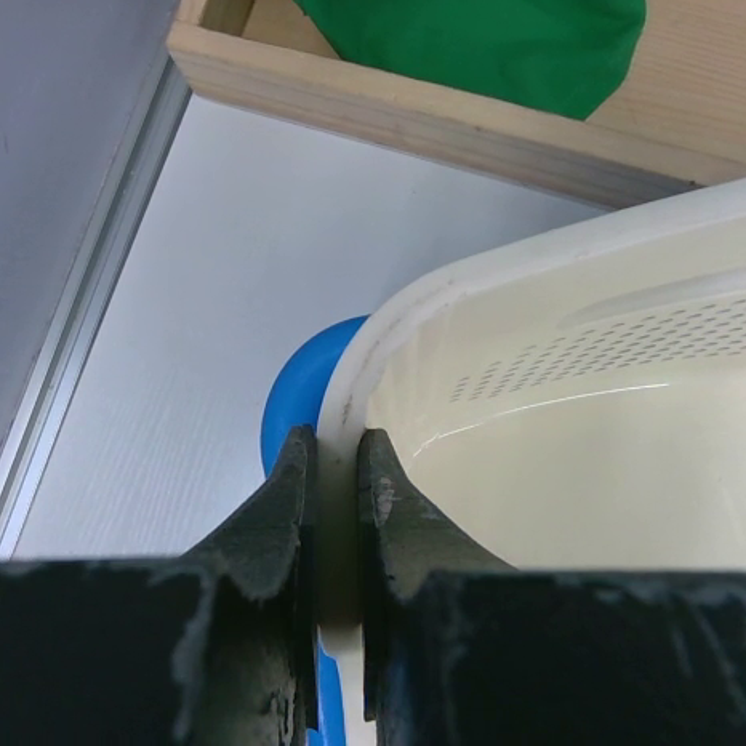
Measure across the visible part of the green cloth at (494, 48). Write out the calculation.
Actual size ≈ 16.3 cm
Endpoints: (335, 48), (633, 48)
Size in the image = 633 − 335 = 298 px
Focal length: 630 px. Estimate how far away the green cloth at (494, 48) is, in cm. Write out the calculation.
Depth = focal length × actual size ÷ size in the image = 630 × 16.3 ÷ 298 = 34.5 cm
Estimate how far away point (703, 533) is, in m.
0.301
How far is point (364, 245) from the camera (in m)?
0.350
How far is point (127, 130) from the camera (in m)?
0.408
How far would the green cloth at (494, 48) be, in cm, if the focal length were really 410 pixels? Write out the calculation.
Depth = focal length × actual size ÷ size in the image = 410 × 16.3 ÷ 298 = 22.4 cm
